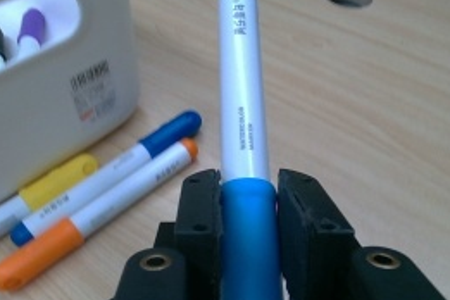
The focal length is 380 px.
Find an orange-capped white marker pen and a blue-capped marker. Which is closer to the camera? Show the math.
Orange-capped white marker pen: pixel (38, 256), depth ≈ 19.1 cm
Blue-capped marker: pixel (183, 126), depth ≈ 24.5 cm
Comparison: 19.1 < 24.5
Closer: orange-capped white marker pen
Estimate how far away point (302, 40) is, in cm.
32.9
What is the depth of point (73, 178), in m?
0.220
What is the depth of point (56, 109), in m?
0.199
